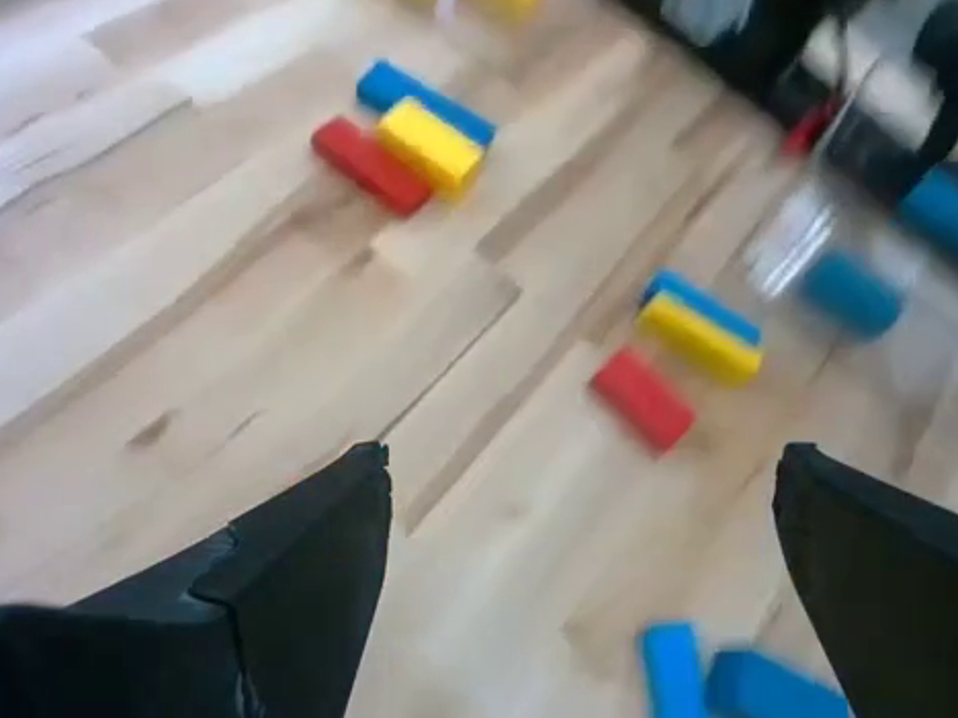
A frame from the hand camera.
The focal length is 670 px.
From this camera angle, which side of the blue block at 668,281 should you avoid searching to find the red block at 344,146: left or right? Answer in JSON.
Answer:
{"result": "right"}
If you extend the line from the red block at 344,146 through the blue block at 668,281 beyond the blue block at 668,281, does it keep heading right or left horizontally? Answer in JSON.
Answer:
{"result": "right"}
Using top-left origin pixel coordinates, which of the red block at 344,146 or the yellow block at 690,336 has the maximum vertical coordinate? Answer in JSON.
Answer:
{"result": "the yellow block"}
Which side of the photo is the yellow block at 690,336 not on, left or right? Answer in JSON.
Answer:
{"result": "left"}
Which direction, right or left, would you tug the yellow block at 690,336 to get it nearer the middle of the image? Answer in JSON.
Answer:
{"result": "left"}
